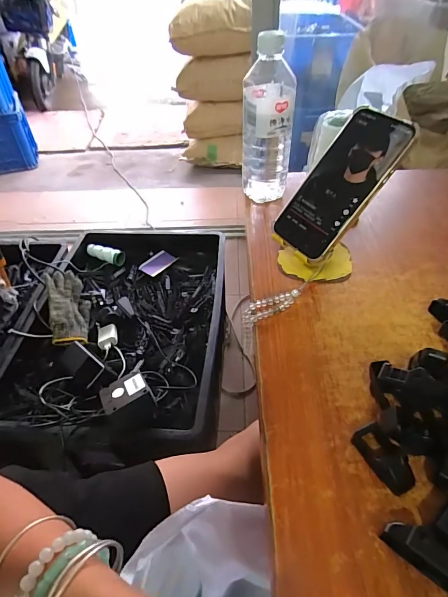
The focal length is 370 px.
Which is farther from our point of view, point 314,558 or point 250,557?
point 250,557

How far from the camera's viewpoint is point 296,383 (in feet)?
1.116

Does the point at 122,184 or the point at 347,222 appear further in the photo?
the point at 122,184

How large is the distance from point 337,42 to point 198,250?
1.303 m

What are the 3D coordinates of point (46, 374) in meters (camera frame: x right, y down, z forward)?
(-0.371, 0.159, 0.764)

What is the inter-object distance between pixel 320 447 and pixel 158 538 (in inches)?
6.35

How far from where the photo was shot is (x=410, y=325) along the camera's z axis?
0.392 meters

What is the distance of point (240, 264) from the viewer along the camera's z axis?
156.1 centimetres

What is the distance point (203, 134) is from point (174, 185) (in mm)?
328

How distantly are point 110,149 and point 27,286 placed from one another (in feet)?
5.553

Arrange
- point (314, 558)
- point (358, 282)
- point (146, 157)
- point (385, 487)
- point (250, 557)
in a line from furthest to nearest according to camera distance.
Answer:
point (146, 157) > point (358, 282) > point (250, 557) > point (385, 487) > point (314, 558)

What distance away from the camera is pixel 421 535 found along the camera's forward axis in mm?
241

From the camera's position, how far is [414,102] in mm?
867

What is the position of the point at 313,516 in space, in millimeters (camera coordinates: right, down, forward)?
(64, 156, 262)

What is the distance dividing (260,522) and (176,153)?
224.9cm

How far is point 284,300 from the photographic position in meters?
0.412

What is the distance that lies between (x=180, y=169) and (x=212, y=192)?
391mm

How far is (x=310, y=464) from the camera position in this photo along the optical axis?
287 millimetres

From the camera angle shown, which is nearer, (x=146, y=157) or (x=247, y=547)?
(x=247, y=547)

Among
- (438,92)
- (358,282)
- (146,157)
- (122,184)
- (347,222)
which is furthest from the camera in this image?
(146,157)

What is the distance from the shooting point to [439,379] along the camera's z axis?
0.290 meters

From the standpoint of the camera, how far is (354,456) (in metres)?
0.292

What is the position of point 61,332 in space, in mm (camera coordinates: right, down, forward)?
(-348, 74, 784)
